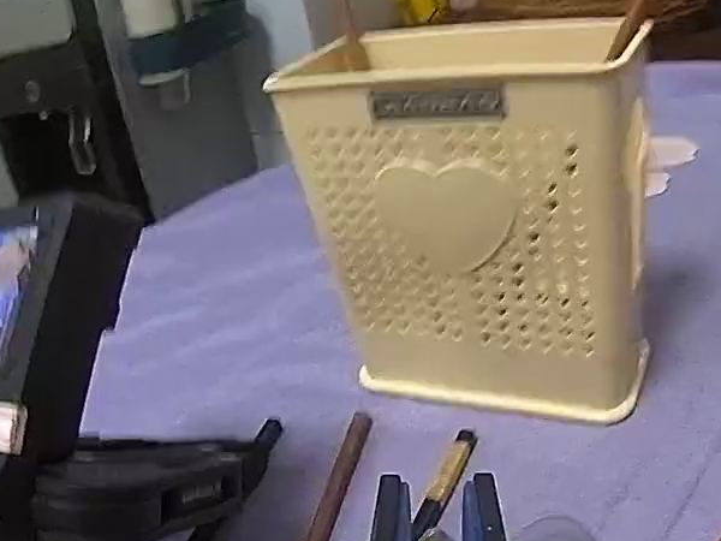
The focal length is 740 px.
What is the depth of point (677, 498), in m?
0.265
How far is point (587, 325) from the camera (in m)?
0.285
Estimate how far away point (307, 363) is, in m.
0.380
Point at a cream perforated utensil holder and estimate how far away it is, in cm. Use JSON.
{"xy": [469, 165], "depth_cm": 26.1}
